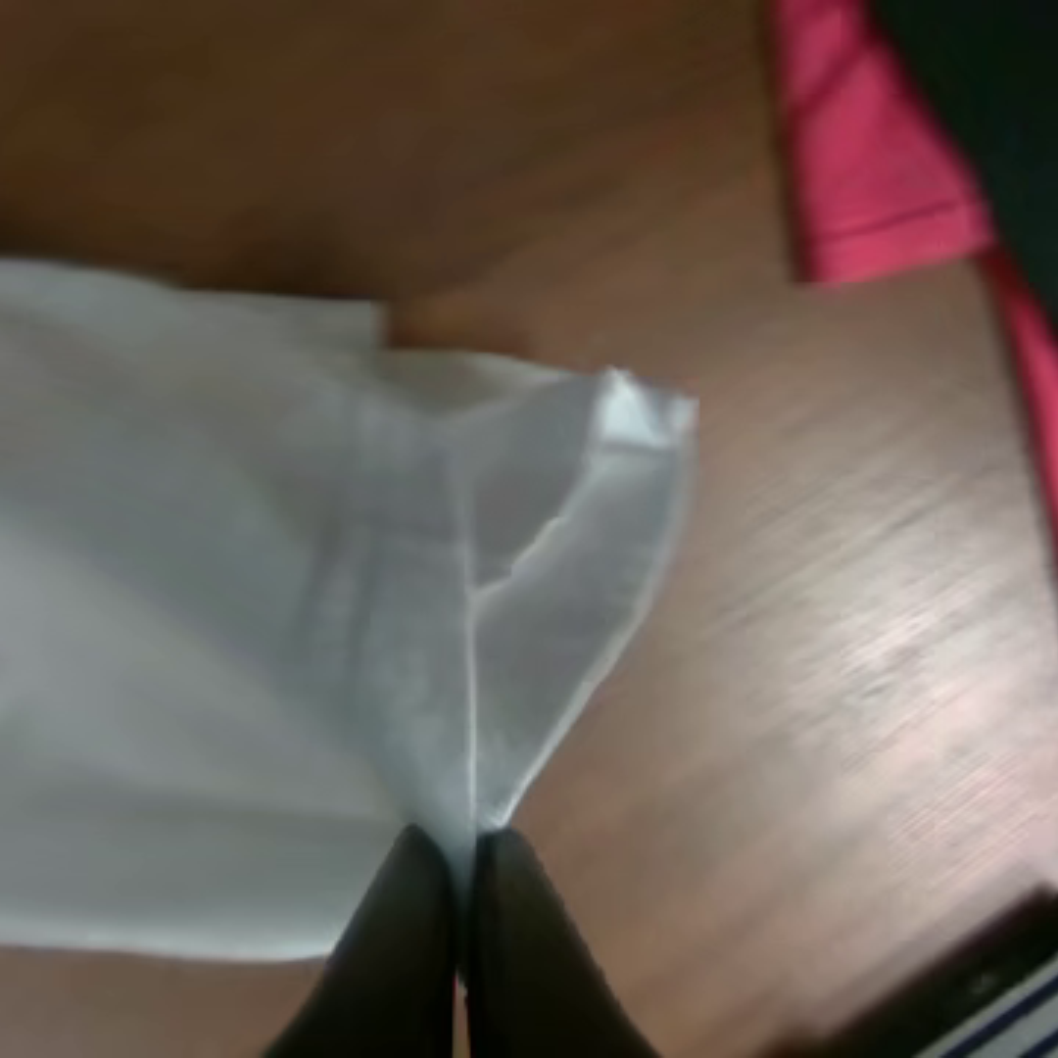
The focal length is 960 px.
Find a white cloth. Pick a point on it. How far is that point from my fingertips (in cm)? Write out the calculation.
Where the fingertips would meet: at (453, 875), depth ≈ 9.5 cm
White cloth: at (83, 589), depth ≈ 26.9 cm
Ahead = object depth - fingertip depth = 26.9 - 9.5 = 17.4 cm
Right of the fingertips ≈ -10.5 cm
Down from the fingertips ≈ -1.7 cm
Straight-line distance = √(ahead² + right² + down²) = √(17.4² + (-10.5)² + (-1.7)²) = 20.4 cm
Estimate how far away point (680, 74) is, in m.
0.302
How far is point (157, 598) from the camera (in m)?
0.272
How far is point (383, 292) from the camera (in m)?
0.299
